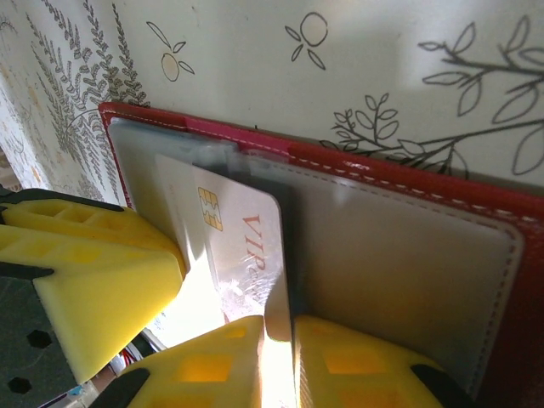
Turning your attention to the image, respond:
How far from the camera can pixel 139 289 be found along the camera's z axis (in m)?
0.105

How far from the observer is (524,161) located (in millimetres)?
46

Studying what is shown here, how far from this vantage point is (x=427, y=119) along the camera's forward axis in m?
0.052

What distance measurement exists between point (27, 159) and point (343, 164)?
0.398m

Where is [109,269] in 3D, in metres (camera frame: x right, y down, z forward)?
(-0.048, 0.019, 0.097)

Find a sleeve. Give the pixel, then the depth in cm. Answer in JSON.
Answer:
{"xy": [357, 251], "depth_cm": 7.0}

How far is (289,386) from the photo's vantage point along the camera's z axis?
109 mm

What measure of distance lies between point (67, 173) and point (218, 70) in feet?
0.704

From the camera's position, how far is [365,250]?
0.224ft

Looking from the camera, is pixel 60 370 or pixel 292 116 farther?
pixel 60 370

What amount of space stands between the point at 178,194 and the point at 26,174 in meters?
0.404

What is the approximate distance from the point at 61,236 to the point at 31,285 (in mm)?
23

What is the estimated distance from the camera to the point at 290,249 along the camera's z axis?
84 millimetres

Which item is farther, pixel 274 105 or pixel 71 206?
pixel 71 206

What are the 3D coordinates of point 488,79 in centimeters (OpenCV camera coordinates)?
(2.9, -1.7, 4.5)

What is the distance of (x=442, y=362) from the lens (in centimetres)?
6.7

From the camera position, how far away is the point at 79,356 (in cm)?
9.4

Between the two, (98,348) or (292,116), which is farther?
(98,348)
